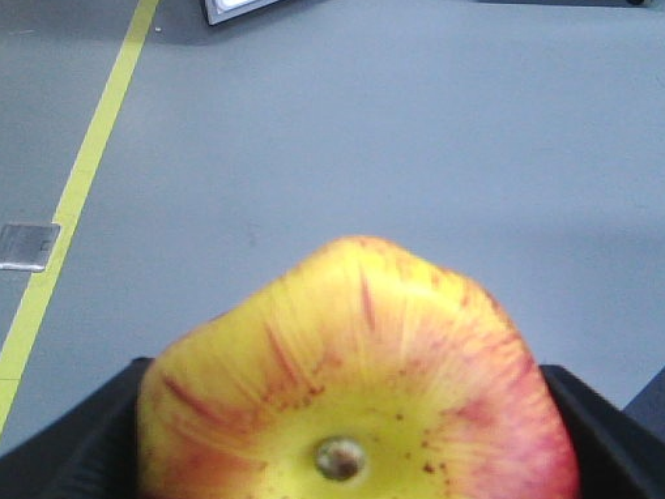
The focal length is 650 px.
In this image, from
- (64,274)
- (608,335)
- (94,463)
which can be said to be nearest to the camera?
(94,463)

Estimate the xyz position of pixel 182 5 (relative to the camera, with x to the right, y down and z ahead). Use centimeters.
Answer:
(-41.3, -67.2, 179.6)

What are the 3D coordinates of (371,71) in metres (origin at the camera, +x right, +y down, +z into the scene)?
(0.099, -0.451, 1.625)

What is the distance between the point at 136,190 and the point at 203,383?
1.409 metres

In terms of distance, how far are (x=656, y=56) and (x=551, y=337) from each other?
2.893ft

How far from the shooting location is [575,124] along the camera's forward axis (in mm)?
1502

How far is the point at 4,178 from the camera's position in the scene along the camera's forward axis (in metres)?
1.467

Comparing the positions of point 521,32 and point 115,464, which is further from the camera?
point 521,32

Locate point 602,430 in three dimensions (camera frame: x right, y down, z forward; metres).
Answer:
(0.040, 0.027, 0.095)

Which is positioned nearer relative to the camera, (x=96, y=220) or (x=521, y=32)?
(x=96, y=220)

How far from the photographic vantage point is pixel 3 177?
1469mm

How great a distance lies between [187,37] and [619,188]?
1144mm

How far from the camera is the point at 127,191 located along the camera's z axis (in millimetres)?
1434

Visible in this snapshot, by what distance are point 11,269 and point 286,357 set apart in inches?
54.83

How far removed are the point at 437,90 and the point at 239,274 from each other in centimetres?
68.6

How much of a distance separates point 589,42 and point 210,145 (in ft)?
3.304

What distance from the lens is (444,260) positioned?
130.7 centimetres

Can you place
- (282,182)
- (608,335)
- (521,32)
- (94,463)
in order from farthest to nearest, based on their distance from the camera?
(521,32)
(282,182)
(608,335)
(94,463)

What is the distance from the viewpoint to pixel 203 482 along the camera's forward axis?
9.5 cm

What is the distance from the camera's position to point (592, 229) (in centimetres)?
133.5

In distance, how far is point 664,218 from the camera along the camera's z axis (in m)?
1.343

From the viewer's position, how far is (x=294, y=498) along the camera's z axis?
9.5cm

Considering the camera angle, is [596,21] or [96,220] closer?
[96,220]
